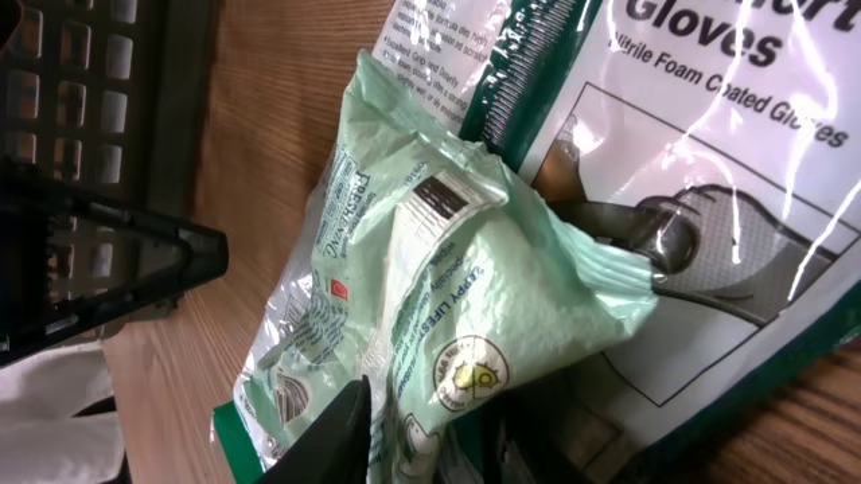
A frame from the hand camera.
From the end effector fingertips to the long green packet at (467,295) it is 35 mm.
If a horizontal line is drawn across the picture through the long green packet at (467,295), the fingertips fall below it.
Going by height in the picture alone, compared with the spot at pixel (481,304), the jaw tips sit lower.
